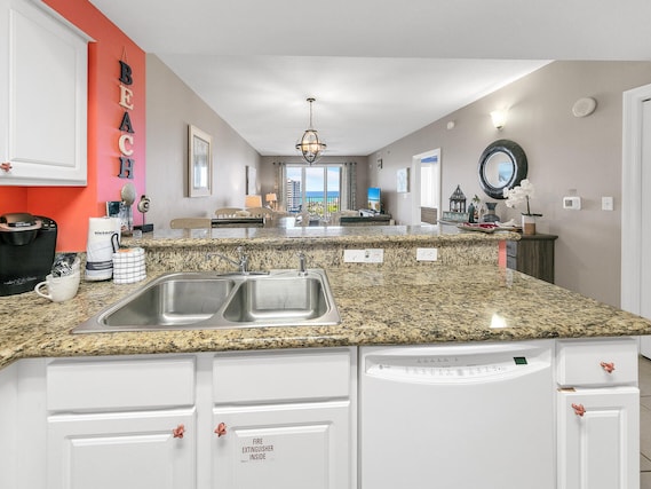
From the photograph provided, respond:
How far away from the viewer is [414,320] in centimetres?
110

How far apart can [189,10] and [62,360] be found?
167cm

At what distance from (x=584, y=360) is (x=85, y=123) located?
2.00m

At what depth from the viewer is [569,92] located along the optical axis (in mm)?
3247

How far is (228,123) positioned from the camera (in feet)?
19.0

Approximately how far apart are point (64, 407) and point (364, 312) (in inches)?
33.2

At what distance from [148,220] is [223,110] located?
2664 millimetres

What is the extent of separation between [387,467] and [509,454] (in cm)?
34

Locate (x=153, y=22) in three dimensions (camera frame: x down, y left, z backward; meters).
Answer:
(-1.13, 0.87, -1.84)

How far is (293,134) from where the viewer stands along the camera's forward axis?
704 centimetres

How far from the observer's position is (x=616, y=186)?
2902 mm

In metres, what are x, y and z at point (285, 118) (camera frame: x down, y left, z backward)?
(-1.92, 0.62, -5.63)

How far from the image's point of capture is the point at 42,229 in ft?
4.66

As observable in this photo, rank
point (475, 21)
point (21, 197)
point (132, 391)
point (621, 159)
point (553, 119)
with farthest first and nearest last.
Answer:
point (553, 119) > point (621, 159) > point (475, 21) > point (21, 197) > point (132, 391)

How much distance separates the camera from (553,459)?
1064 millimetres

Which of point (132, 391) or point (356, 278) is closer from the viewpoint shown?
point (132, 391)

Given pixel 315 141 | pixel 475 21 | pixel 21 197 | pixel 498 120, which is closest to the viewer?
pixel 21 197

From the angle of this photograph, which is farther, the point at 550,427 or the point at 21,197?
the point at 21,197

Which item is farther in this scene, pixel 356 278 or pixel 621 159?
pixel 621 159

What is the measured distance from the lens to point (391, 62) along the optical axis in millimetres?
3329

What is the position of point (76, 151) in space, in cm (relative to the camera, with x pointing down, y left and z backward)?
(-38, 103, -149)

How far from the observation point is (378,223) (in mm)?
3192

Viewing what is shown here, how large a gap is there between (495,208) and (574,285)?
1.34 meters
